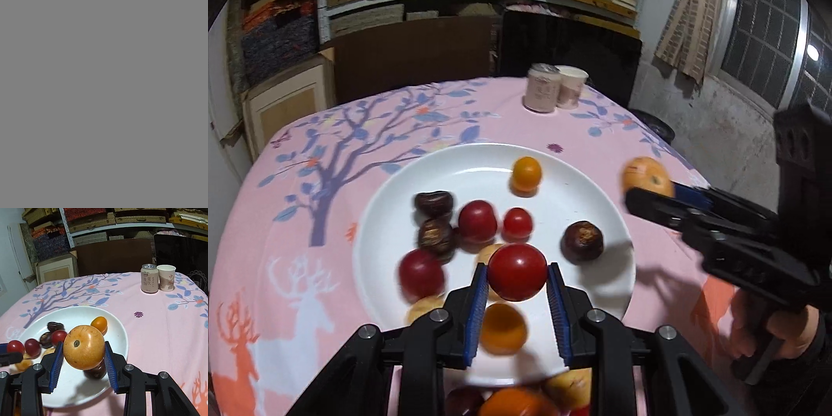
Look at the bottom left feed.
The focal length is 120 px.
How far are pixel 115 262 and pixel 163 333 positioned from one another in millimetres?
1114

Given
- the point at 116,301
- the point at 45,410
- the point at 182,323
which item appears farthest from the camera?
the point at 116,301

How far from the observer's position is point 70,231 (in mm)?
1119

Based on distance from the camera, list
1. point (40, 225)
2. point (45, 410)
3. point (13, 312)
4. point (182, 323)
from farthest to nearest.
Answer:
point (40, 225)
point (13, 312)
point (182, 323)
point (45, 410)

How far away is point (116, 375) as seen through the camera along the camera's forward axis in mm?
70

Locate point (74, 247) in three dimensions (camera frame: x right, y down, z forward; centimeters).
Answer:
(-32.5, -76.9, 124.2)

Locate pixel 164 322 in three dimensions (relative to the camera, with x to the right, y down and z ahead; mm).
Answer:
(155, 26, 276)

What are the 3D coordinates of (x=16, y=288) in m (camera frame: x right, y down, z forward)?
(-1.087, -0.310, 1.213)

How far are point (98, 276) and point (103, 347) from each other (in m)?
0.527

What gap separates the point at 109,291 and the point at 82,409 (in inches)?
15.12

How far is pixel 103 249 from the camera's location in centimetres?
116.6

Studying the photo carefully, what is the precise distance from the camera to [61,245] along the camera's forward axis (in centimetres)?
130.4

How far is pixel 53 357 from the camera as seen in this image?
0.266ft

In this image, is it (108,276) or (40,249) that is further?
(40,249)

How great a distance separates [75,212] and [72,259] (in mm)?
568

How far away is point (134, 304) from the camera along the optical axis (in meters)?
0.364

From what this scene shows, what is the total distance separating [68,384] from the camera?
17.5 centimetres

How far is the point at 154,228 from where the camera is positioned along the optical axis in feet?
3.246

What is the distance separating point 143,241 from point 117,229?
310mm

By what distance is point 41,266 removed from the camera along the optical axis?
1369mm

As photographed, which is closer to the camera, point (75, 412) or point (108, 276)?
point (75, 412)

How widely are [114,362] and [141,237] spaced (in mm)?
1364

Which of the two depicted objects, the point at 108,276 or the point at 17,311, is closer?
the point at 17,311
